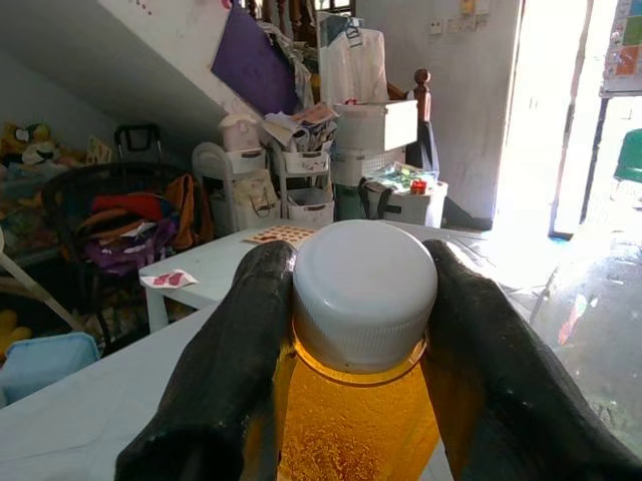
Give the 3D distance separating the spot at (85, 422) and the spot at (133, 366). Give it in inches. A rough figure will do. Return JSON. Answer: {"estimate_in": 3}
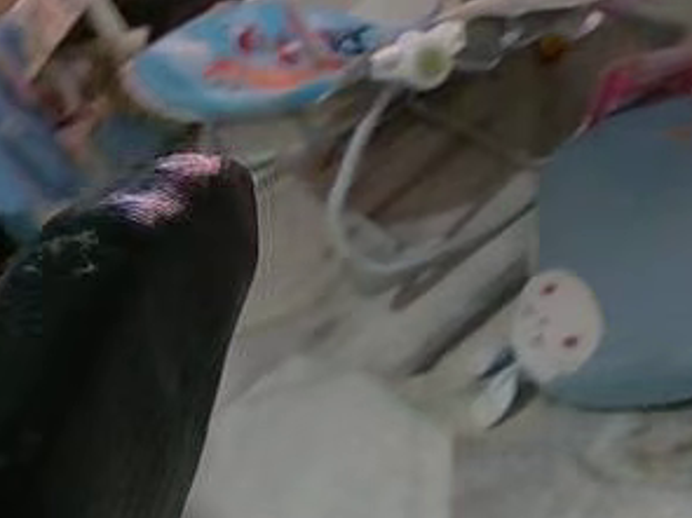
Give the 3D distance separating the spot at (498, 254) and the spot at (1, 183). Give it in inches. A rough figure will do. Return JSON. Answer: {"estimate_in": 28}
